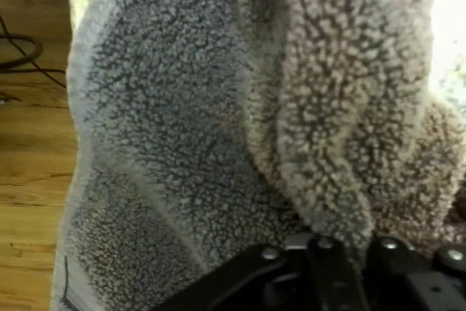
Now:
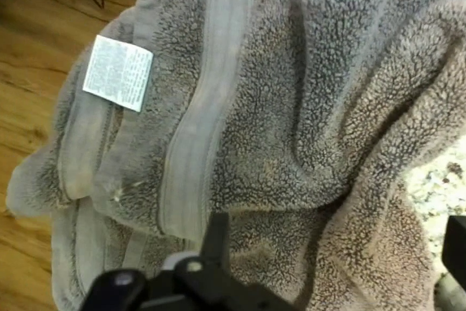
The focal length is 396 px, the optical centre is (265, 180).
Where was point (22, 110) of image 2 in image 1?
[39, 227]
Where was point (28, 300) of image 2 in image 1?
out of view
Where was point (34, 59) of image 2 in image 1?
[34, 171]
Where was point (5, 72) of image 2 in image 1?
[10, 194]
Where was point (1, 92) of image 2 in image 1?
[12, 216]
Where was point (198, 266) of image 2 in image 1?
on the gripper
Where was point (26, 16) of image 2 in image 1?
[14, 131]
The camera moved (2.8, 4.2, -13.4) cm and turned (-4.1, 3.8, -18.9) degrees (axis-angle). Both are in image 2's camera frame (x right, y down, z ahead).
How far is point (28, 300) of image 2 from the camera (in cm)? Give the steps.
In image 1: out of view, so can't triangulate
Depth by eye ~ 150.4 cm
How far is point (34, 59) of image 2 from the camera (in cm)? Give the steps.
In image 1: (34, 171)
Lens distortion: small
Without the rotation = (34, 171) rotated by (4.1, -3.8, 18.9) degrees = (16, 59)
Disparity in x = 16 - 34 = -18 px
Pixels from centre = 16 - 265 = -249 px
Depth = (focal length * move right - pixels from centre * move ahead) / disparity = (396 * 2.8 - (-249) * (-13.4)) / (-18) = (1108.8 - 3336.6) / (-18) = -2227.8 / (-18) = 123.8 cm
